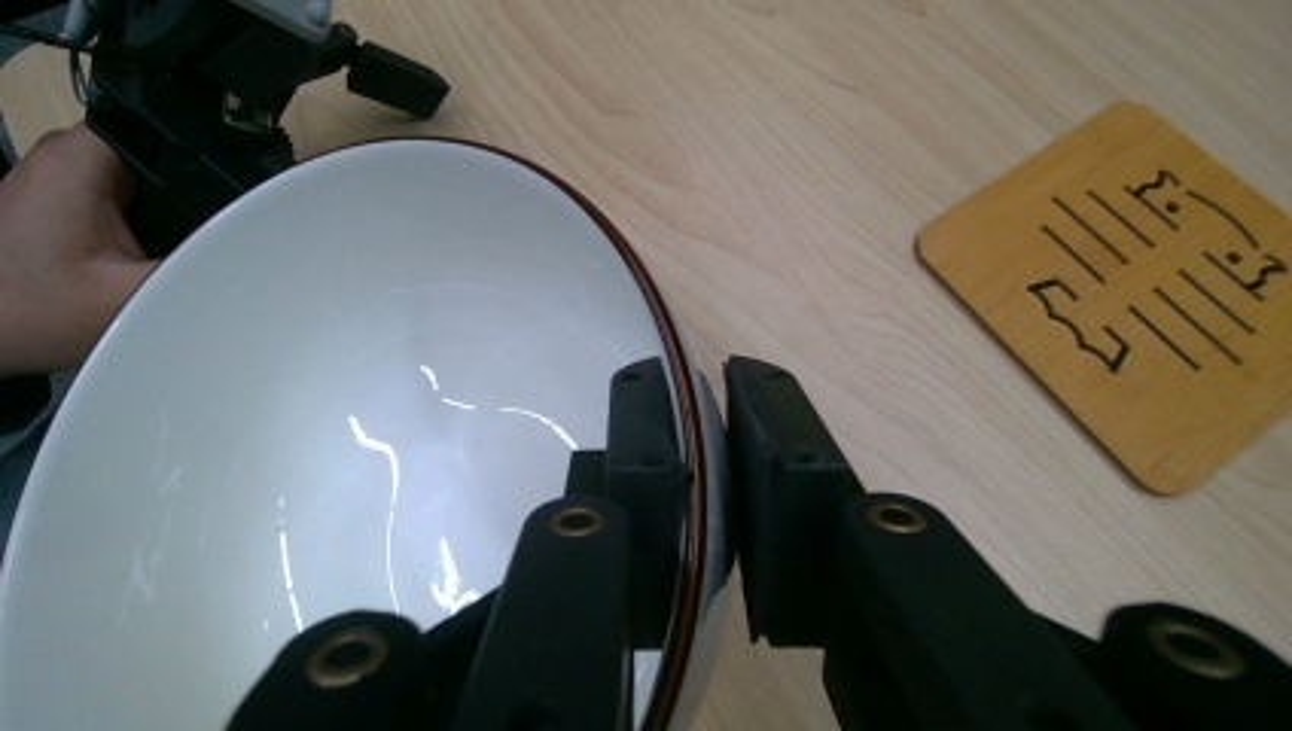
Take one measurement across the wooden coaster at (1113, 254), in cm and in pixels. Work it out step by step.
Physical size ≈ 14.0 cm
Opposite edges: (1027, 159), (1278, 416)
Apparent size = sqrt((1278 - 1027)^2 + (416 - 159)^2) = 359 px
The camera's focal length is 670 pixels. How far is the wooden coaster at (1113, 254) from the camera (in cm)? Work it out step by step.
Depth = focal length * physical size / apparent size = 670 * 14.0 / 359 = 26.1 cm
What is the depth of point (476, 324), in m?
0.172
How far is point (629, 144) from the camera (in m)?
0.313
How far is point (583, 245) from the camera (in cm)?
13.2
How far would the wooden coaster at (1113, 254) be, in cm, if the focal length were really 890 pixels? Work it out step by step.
Depth = focal length * physical size / apparent size = 890 * 14.0 / 359 = 34.7 cm
